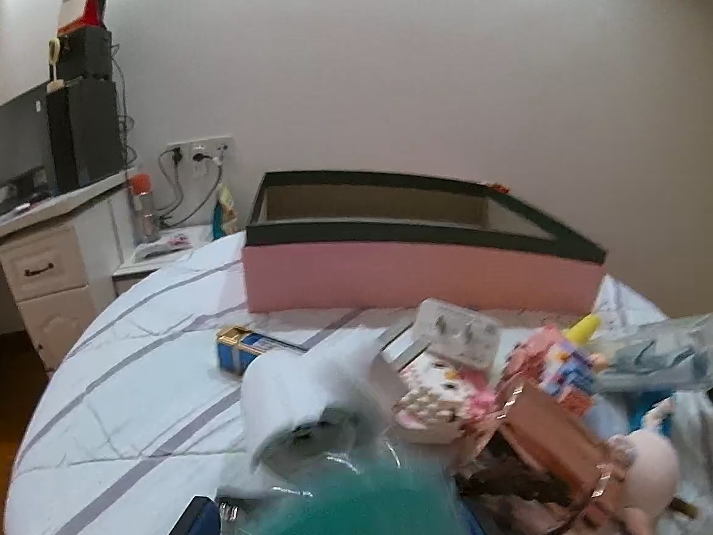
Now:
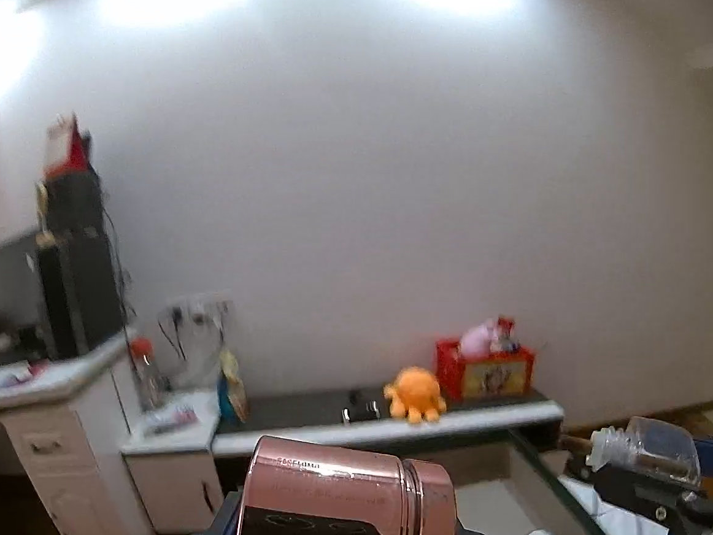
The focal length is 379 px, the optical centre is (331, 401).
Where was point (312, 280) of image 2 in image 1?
[313, 125]
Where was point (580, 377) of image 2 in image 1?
hidden
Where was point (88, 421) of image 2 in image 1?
[83, 239]
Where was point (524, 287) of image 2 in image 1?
[522, 162]
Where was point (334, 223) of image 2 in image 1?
[340, 77]
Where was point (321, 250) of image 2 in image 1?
[325, 99]
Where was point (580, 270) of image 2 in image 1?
[579, 160]
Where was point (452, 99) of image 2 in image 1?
out of view
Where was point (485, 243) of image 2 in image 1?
[486, 115]
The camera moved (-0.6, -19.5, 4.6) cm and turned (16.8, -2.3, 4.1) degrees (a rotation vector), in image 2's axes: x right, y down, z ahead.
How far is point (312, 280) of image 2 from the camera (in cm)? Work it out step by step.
In image 1: (313, 125)
Lens distortion: too large to triangulate
Estimated depth ≈ 126.5 cm
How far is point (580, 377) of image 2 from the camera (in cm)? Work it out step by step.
In image 1: hidden, so can't triangulate
Estimated depth ≈ 153.8 cm
